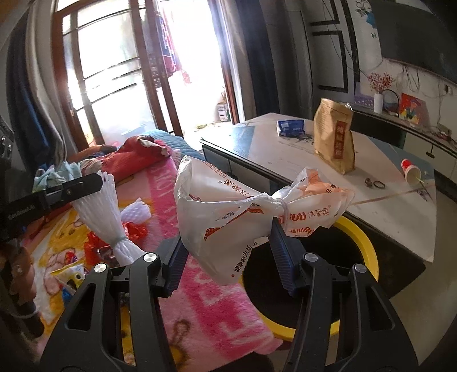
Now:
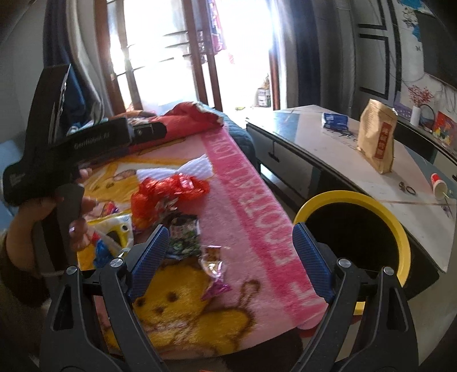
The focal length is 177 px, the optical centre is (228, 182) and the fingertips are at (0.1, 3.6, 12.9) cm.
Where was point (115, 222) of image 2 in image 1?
[70, 272]
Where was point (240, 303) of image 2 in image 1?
[174, 340]
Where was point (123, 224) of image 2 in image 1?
[76, 273]
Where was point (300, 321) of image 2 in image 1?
[232, 357]
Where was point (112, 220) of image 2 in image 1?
[68, 270]
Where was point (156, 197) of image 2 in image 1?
[101, 246]
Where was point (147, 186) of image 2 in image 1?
[93, 236]
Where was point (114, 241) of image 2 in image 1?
[72, 289]
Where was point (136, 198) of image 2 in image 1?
[86, 247]
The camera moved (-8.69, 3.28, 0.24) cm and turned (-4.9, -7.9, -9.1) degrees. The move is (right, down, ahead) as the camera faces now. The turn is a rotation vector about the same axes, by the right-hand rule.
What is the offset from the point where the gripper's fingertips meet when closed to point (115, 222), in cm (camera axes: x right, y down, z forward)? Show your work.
In image 1: (70, 272)
Lens distortion: too large to triangulate
Depth ≈ 21.5 cm
Right of the camera ≈ -16.5 cm
Down from the camera ≈ 5.8 cm
Offset = (right, down, depth) − fingertips = (-16.5, 5.8, 21.5) − (0.1, 3.6, 12.9) = (-16.6, 2.2, 8.6) cm
If I closed now, would that point be between the fingertips? no
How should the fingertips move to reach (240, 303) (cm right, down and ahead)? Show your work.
In image 1: (174, 340)
Lens distortion: too large to triangulate
Depth ≈ 16.4 cm
Right of the camera ≈ 1.4 cm
Down from the camera ≈ 13.6 cm
Offset = (right, down, depth) − fingertips = (1.4, 13.6, 16.4) − (0.1, 3.6, 12.9) = (1.3, 10.0, 3.5) cm
If I closed now, would that point be between the fingertips? no
